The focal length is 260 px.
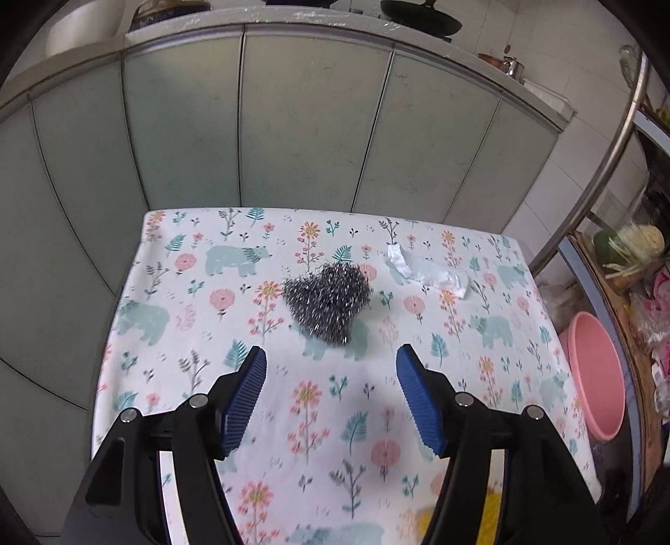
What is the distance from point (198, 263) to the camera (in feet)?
0.73

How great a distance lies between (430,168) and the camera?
0.79 metres

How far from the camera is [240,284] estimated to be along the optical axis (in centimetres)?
21.9

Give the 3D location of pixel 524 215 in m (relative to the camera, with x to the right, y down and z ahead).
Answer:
(0.869, -0.316, 0.915)

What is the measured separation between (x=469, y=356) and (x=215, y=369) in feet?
0.73

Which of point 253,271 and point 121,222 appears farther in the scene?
point 121,222

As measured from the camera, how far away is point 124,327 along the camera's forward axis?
0.16 meters

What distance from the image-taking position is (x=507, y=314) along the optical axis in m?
0.26

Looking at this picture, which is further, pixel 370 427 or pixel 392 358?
pixel 392 358

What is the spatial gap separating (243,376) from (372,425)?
0.397 feet

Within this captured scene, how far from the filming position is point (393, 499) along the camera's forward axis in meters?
0.13

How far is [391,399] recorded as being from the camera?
0.597 feet

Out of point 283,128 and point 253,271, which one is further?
point 283,128

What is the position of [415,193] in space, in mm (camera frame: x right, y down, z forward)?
(301, -333, 876)

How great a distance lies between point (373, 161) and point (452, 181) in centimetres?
32.0

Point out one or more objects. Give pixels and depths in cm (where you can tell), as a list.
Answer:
- crumpled white scrap [423,271]: 25.4 cm
- steel wool scrubber [327,302]: 18.6 cm
- pink basin [595,377]
- bear-and-flower cloth [189,294]: 20.3 cm
- metal pole [603,168]

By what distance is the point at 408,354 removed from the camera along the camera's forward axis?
0.10 metres

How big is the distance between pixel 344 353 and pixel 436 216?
0.94 m
